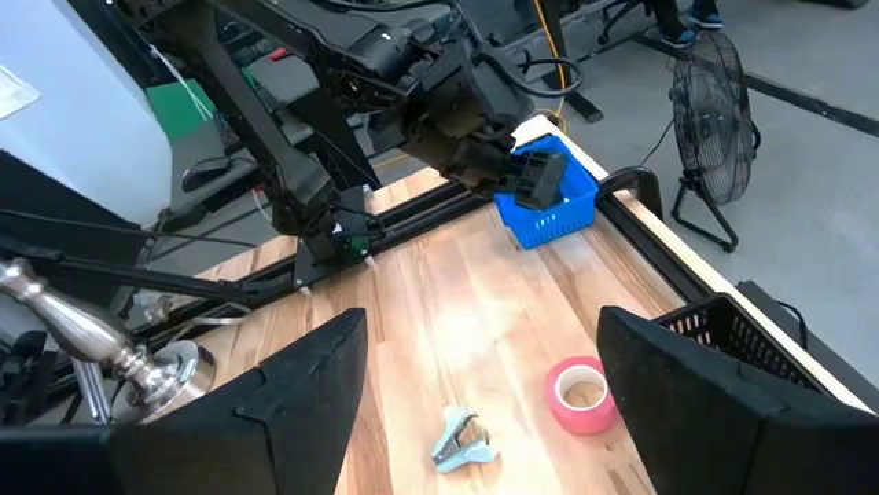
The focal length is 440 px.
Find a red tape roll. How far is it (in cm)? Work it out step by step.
Position in the image: (591, 420)
Endpoints: (565, 359), (591, 433)
Apparent size = √((591 − 565)² + (433 − 359)²) = 78 px
True size ≈ 6.5 cm
Depth = focal length × true size ÷ apparent size = 440 × 6.5 ÷ 78 = 36.7 cm
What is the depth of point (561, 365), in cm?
40.4
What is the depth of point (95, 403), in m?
0.62
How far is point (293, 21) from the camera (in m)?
0.38
